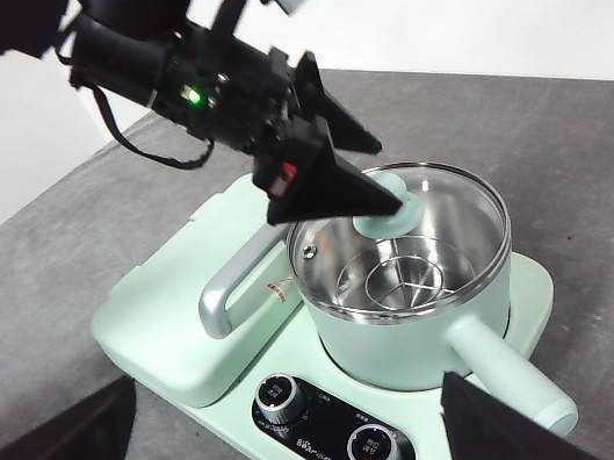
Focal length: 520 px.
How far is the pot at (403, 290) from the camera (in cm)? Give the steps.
Actual size ≈ 13.8 cm
Opposite edges: (328, 351), (508, 287)
Apparent size = √((508 − 328)² + (351 − 287)²) = 191 px
Distance from the camera = focal length × actual size ÷ apparent size = 520 × 13.8 ÷ 191 = 37.6 cm
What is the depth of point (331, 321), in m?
0.363
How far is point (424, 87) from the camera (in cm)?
78.8
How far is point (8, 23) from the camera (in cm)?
25.7
